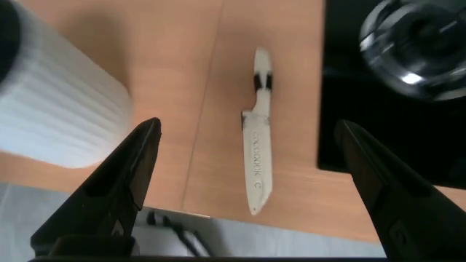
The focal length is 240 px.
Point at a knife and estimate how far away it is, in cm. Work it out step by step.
Pixel: (258, 156)
Endpoints: (242, 131), (270, 131)
Size in pixels = 270 − 242 = 28 px
Physical size ≈ 4.4 cm
Depth = focal length × physical size / size in pixels = 240 × 4.4 / 28 = 37.7 cm
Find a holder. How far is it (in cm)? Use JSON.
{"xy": [58, 109], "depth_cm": 26.6}
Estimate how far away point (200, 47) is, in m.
0.460
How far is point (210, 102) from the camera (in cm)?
42.1
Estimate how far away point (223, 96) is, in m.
0.423
